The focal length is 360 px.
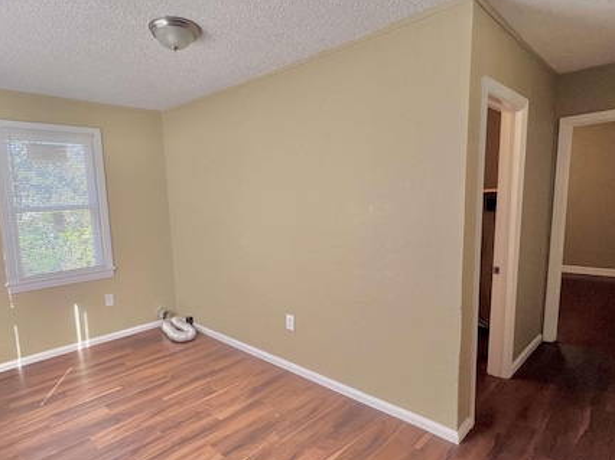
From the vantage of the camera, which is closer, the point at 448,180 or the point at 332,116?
the point at 448,180

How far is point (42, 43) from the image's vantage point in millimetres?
1995

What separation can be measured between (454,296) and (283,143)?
5.15ft

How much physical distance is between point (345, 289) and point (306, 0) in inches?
67.6

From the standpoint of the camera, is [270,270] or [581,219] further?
[581,219]

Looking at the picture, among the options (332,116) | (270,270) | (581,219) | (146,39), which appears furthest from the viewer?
(581,219)

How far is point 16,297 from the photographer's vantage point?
278 centimetres

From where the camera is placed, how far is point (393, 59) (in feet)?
7.40

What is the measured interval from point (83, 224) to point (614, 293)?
655cm

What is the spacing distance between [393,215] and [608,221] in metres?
5.61

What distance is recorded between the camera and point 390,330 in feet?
7.88

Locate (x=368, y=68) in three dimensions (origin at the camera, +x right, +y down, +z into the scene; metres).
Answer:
(0.34, -0.97, 2.35)

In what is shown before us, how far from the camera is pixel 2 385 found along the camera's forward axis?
2490mm

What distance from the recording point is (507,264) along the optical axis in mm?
2857

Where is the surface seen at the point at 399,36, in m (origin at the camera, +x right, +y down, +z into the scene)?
(0.48, -1.08, 2.23)

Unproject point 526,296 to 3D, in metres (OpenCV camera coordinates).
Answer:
(1.72, 0.55, 3.26)

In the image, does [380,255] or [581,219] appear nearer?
[380,255]

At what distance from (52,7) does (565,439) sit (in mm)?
3590

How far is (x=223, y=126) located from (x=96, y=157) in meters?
1.31

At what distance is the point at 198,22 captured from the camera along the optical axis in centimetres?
197

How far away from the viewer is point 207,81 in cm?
295

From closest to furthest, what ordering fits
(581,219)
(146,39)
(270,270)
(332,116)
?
(146,39) → (332,116) → (270,270) → (581,219)

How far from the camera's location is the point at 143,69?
101 inches
